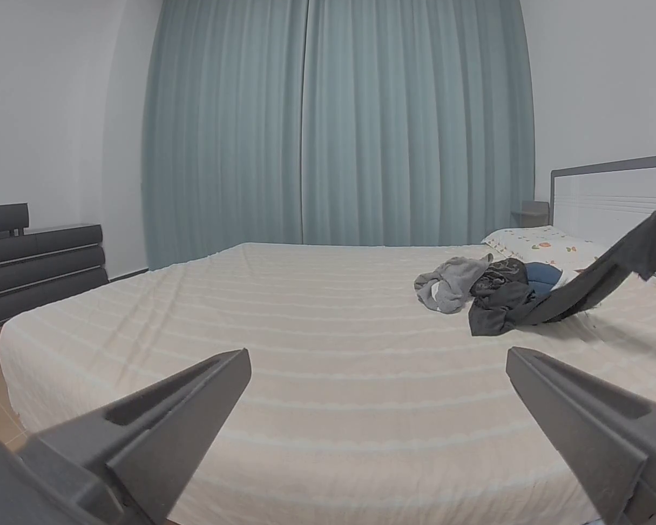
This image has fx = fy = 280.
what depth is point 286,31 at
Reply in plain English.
In this image, the depth of point 286,31 is roughly 174.7 centimeters.

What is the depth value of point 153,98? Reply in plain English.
The estimated depth of point 153,98 from the camera is 219.0 centimeters.

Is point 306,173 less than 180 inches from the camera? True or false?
True

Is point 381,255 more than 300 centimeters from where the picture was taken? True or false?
False

